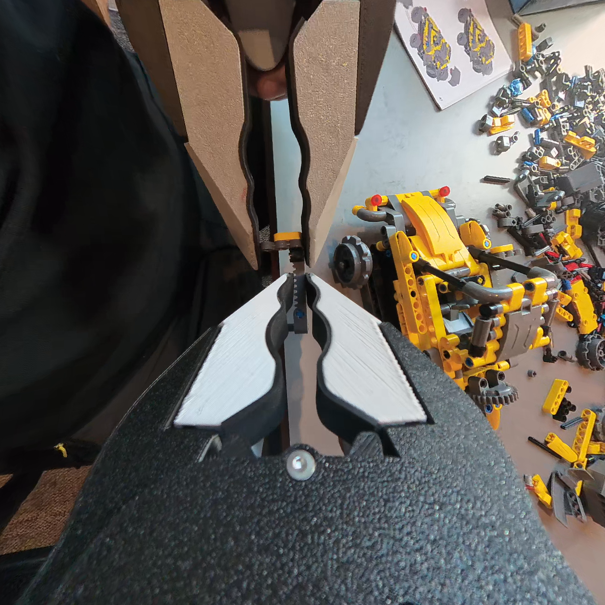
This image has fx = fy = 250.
1. Which has the lower depth value, the spot at pixel (382, 280) or the spot at pixel (152, 511)?
the spot at pixel (152, 511)
2. What's the camera depth reading for the spot at pixel (28, 443)? Roughly is fine.
195 mm
3. how far away is the instruction sheet near (452, 49) from the camera in this shot
Roughly is fine.
255 mm
4. How far off is the small yellow connector near (287, 236) from whoever took this picture? Roughly is fine.
137 mm
5. I need to know which is nearer the camera, the spot at pixel (41, 11) or the spot at pixel (533, 203).
the spot at pixel (41, 11)
6. Work out how far the spot at pixel (541, 500) is from the camera's viewpoint. Roughly is fine.
251 mm
